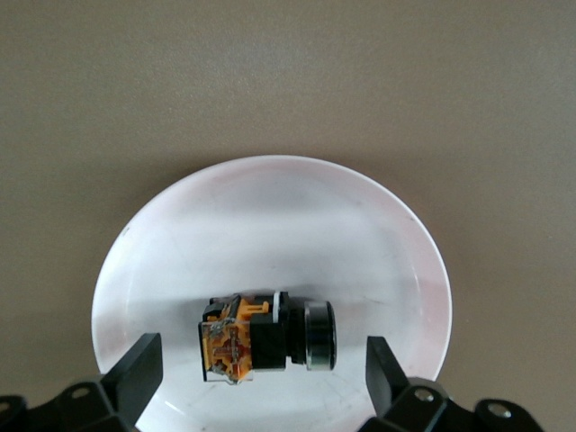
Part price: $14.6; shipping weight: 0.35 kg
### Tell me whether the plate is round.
Yes, the plate is round.

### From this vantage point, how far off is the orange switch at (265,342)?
16.8 cm

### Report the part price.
$14.6

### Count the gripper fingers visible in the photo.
Two fingers

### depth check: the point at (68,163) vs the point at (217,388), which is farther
The point at (217,388)

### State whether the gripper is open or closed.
The gripper is open.

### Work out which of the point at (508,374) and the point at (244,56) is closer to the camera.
The point at (244,56)

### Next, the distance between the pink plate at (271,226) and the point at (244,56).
8.4 cm

